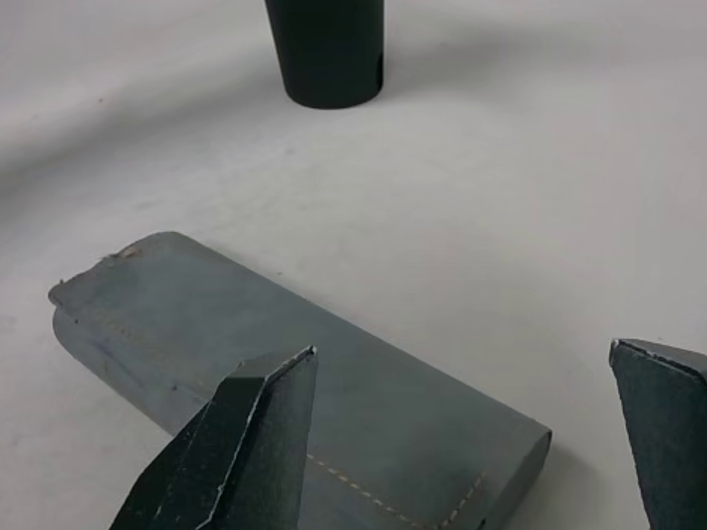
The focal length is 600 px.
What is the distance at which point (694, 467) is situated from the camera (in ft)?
0.20

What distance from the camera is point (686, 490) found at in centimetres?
6.3

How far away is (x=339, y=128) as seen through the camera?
0.25m

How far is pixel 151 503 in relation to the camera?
0.176ft

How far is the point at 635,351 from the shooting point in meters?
0.08

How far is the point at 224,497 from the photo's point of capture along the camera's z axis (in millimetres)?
53

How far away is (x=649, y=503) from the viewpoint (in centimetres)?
7.2

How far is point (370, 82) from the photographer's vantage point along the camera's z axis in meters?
0.26
